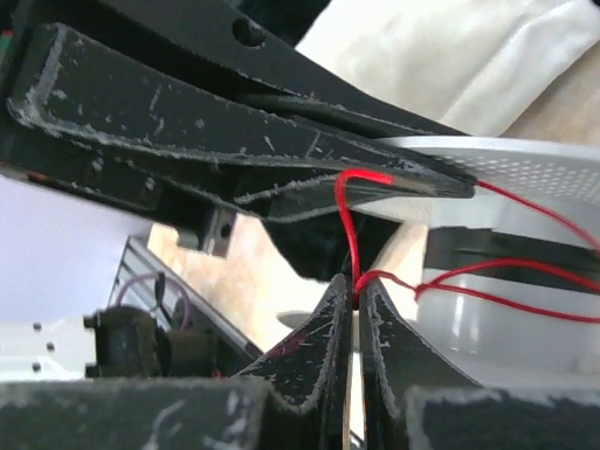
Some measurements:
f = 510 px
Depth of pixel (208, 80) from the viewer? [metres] roughly 0.140 m
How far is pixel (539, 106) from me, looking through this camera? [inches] roughly 13.6 in
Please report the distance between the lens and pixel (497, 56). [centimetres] roughly 28.1 cm
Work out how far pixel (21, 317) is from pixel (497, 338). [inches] roughly 30.4 in
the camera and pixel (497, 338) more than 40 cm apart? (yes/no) no
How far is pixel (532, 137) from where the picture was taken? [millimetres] roughly 346 mm
